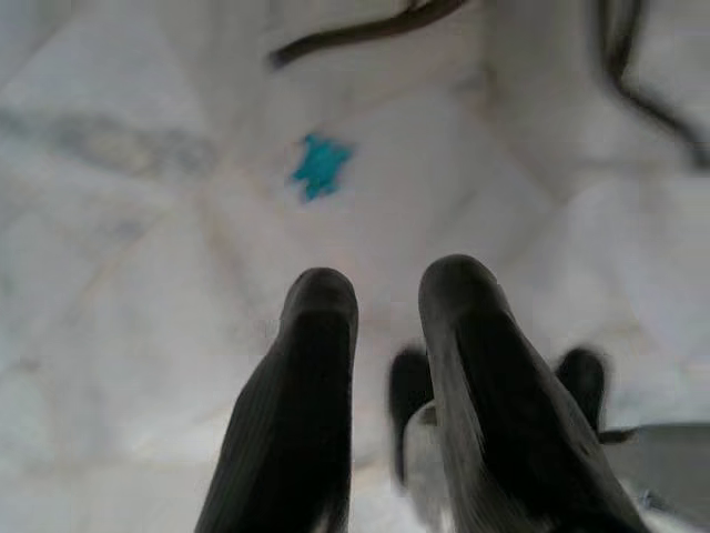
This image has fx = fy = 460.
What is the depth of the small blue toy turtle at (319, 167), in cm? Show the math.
Real size ≈ 9.3 cm
Edge pixels: (306, 200), (331, 139)
Size in pixels = √((331 − 306)² + (200 − 139)²) = 66 px
Depth = focal length × real size / size in pixels = 460 × 9.3 / 66 = 64.8 cm
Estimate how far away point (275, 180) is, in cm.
64.9
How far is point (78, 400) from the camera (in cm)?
67.3
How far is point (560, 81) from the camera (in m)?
0.73
